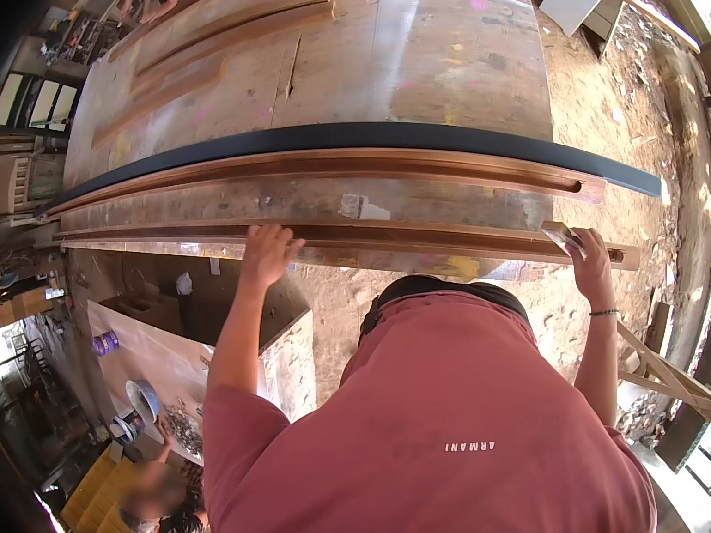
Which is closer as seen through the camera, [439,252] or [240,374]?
[240,374]

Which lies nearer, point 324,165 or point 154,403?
point 324,165

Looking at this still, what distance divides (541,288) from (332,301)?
111.7 centimetres

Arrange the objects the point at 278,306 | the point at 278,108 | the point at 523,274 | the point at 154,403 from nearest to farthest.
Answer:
the point at 523,274 → the point at 278,108 → the point at 154,403 → the point at 278,306

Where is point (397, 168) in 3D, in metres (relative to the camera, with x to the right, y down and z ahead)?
(0.086, -0.210, 0.582)

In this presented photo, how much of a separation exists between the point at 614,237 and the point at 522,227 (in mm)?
1114

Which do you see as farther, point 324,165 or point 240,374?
point 324,165

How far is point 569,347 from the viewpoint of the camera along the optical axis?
1244 mm

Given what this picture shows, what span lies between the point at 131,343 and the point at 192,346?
429 millimetres

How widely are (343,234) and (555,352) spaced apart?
1476 millimetres

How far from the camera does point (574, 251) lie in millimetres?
414

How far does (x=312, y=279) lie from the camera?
155.4 centimetres

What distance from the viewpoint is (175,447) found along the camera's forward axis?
3.354 feet

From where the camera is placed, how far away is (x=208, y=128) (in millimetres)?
675

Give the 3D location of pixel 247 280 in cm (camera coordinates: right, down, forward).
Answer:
(-21.4, 2.6, 53.2)

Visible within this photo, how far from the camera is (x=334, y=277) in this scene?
60.22 inches

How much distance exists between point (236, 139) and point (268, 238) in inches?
13.66

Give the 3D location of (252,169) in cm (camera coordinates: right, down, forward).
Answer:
(-26.6, -24.4, 65.8)

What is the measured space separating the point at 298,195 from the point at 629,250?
2.715 feet

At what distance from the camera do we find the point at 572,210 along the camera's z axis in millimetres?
1126

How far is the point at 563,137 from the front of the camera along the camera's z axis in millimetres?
1068

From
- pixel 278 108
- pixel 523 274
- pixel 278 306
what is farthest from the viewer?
pixel 278 306

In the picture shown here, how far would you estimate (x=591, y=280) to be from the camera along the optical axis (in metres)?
0.364
